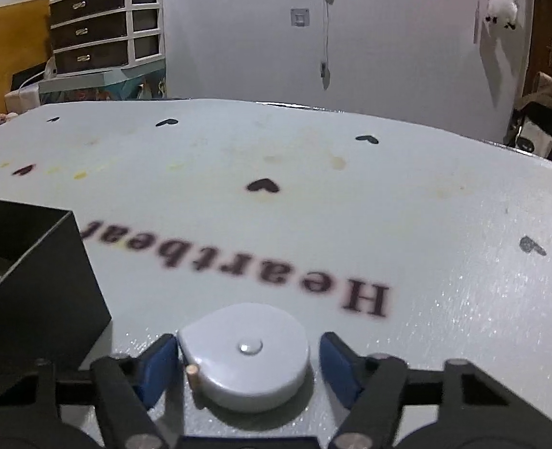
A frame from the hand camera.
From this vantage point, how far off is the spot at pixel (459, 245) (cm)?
I'd estimate 24.2 centimetres.
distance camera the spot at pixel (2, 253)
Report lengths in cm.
Depth: 17.3 centimetres.
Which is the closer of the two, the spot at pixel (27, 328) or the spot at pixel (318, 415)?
Should be the spot at pixel (27, 328).
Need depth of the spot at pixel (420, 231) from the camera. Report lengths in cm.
Somewhere near 25.6 centimetres.
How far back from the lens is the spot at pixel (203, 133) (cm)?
41.8 centimetres.
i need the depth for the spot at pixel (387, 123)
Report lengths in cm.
About 47.0 centimetres from the camera.
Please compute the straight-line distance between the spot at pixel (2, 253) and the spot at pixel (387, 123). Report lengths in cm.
They're about 46.5 centimetres apart.
